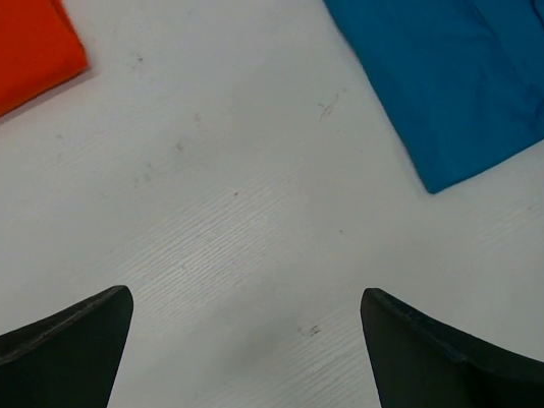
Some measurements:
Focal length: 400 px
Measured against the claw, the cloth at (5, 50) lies left.
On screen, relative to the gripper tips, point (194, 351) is lower.
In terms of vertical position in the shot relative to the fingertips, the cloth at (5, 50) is further up.
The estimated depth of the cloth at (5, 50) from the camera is 12.4 in.
